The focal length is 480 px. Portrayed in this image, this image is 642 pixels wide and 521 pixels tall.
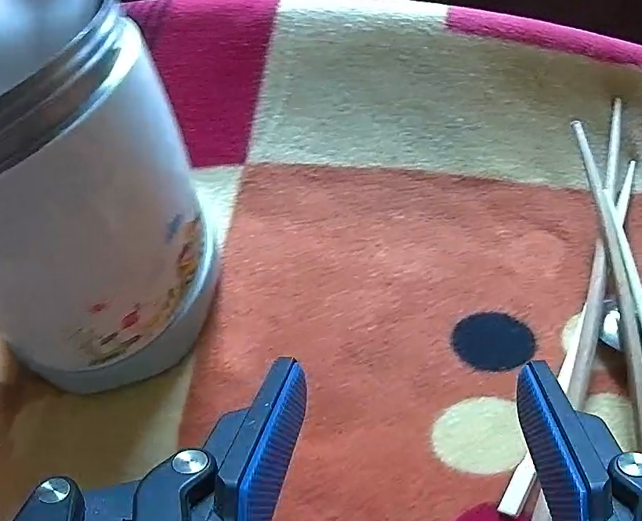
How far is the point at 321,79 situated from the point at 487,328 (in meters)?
0.149

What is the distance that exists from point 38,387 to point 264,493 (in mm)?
145

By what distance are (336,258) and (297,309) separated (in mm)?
30

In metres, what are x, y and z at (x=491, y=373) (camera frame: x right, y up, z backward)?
(0.067, -0.045, -0.180)

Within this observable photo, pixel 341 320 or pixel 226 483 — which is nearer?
pixel 226 483

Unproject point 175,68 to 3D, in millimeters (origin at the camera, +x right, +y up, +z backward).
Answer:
(-83, 104, -244)

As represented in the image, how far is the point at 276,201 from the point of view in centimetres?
22.8

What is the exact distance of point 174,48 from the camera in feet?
0.803

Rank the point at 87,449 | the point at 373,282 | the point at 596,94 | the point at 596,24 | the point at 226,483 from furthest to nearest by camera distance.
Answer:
the point at 596,24 > the point at 596,94 > the point at 373,282 > the point at 87,449 > the point at 226,483

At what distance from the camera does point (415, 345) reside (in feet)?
0.617

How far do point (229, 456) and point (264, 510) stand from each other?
0.013 meters

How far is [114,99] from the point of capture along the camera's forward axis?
11.4 centimetres

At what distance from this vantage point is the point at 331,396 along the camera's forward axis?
177 mm

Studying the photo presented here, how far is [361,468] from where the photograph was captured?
6.36 inches

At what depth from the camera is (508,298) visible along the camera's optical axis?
198 mm

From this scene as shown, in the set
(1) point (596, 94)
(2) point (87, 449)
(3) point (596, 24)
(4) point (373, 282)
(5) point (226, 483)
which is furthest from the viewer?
(3) point (596, 24)

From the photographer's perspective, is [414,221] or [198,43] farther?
[198,43]

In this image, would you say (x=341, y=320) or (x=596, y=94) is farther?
(x=596, y=94)

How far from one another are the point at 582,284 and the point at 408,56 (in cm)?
14.7

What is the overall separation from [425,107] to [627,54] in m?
0.135

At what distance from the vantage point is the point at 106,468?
16.0 centimetres

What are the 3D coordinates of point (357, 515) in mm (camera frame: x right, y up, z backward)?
(9, -89, -152)

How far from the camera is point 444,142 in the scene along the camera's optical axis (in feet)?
0.771
